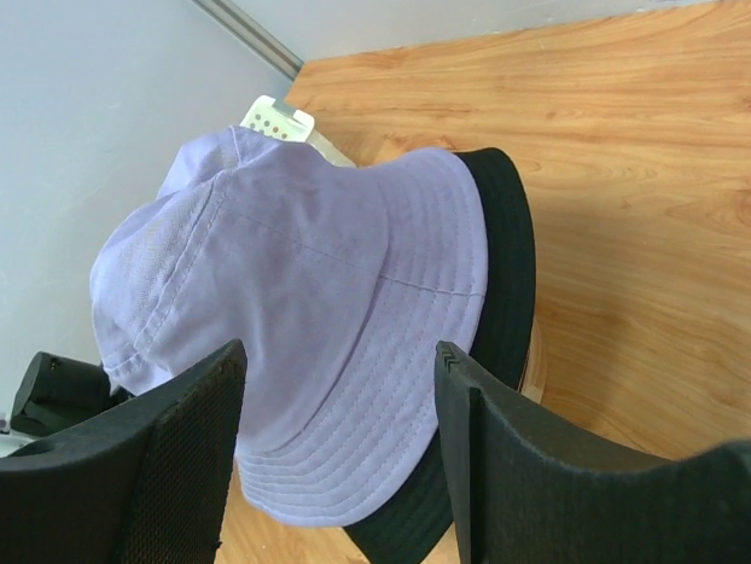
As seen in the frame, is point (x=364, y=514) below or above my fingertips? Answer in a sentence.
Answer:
Point (x=364, y=514) appears below the fingertips in the frame.
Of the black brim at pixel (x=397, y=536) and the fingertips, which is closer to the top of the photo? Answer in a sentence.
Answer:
The fingertips are nearer the top of the photo than the black brim at pixel (x=397, y=536).
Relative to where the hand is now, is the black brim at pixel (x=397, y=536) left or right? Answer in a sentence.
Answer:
Relative to the gripper, the black brim at pixel (x=397, y=536) is on the right.
